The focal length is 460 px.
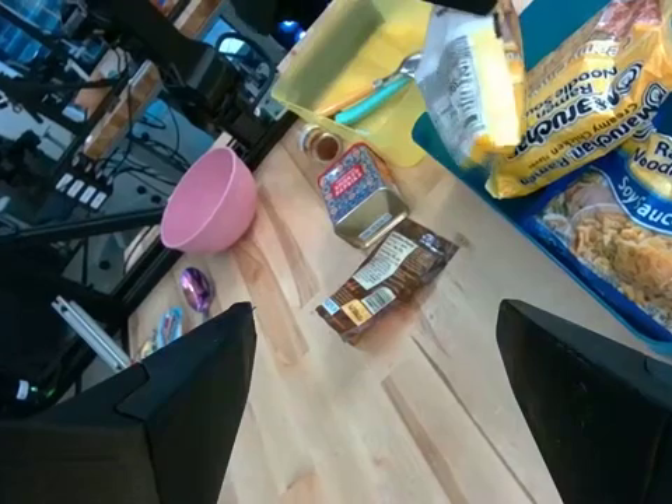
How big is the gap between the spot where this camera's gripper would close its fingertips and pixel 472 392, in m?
0.235

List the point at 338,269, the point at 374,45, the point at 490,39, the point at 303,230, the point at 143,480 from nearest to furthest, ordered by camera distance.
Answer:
the point at 143,480 < the point at 490,39 < the point at 338,269 < the point at 303,230 < the point at 374,45

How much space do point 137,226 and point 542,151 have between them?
553 mm

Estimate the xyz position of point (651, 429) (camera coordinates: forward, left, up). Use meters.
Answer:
(0.067, -0.047, -0.027)

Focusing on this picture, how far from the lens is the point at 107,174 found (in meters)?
1.709

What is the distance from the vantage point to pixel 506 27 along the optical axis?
0.781 feet

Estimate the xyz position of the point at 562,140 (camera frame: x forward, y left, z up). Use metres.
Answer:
(0.287, -0.145, 0.071)

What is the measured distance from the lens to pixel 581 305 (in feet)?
0.953

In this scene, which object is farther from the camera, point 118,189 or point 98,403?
point 118,189

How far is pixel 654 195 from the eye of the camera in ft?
0.830

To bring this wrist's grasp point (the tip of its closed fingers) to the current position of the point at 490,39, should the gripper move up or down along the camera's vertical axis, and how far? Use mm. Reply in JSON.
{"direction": "up", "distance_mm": 126}

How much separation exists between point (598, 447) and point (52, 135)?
2.108 meters

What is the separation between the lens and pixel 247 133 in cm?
64.2

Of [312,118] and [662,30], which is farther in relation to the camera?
[312,118]

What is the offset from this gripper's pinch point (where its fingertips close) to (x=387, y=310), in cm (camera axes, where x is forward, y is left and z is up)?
(27.6, -3.1, -3.1)

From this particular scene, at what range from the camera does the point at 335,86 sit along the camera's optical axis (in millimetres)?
624

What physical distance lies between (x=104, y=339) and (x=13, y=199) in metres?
2.662

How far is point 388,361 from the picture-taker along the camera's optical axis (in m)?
0.371

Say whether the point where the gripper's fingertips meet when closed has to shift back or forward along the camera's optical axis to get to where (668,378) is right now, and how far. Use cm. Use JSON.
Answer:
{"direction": "back", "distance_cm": 3.9}

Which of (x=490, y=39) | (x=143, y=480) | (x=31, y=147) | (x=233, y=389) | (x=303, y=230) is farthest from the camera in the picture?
(x=31, y=147)

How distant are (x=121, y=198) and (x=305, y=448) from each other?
5.510 ft

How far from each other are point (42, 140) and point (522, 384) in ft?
6.814

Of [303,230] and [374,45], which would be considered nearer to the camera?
[303,230]

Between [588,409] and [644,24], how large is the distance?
11.14 inches

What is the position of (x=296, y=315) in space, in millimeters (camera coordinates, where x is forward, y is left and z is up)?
(470, 41, -65)

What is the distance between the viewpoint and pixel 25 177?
5.393ft

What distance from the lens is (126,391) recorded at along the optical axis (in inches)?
2.57
